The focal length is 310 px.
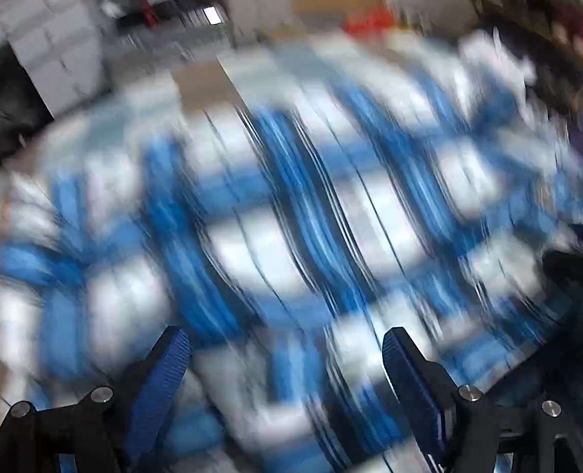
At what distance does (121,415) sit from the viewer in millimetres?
59

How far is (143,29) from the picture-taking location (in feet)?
2.421

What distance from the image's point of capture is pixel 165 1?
2.312ft

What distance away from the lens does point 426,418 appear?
0.221ft

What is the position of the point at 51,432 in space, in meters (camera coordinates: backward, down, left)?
(-0.048, 0.048, 0.059)

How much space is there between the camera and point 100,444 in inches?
1.84

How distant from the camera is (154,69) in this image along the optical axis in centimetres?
84.2

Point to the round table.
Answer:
[204, 79]

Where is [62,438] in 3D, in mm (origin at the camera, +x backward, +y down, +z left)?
(-48, 49, 56)

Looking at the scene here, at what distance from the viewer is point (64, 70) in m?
0.839

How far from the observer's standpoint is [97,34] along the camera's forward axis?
814 mm

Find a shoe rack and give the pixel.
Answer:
(548,8)
